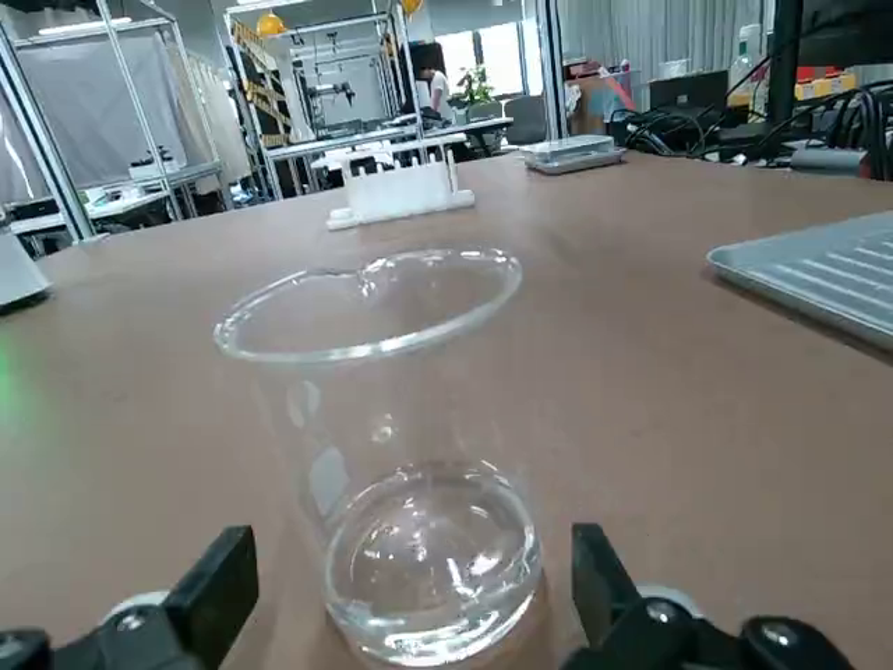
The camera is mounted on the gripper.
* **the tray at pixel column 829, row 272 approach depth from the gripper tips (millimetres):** 193
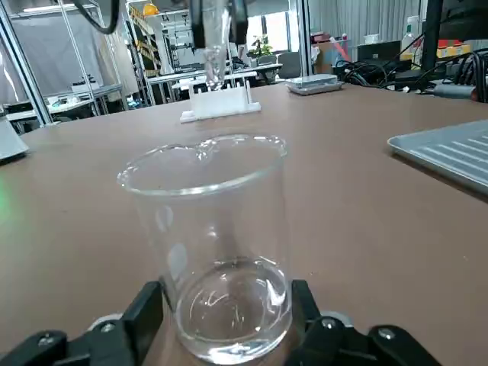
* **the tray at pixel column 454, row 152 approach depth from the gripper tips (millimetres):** 193
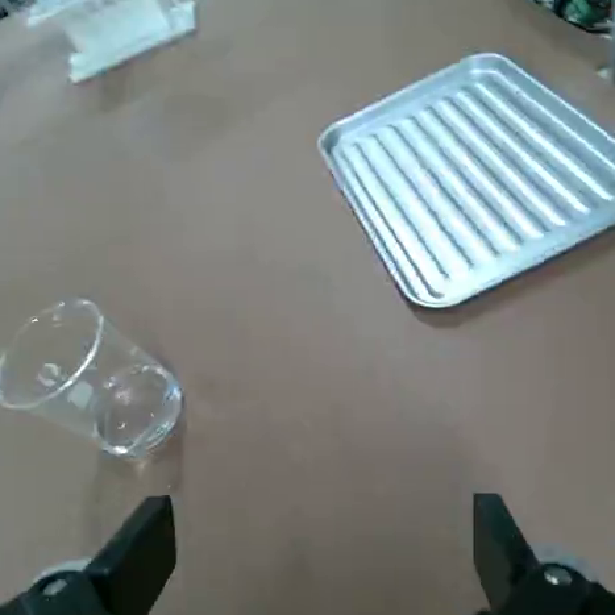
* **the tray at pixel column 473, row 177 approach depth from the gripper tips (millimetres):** 277
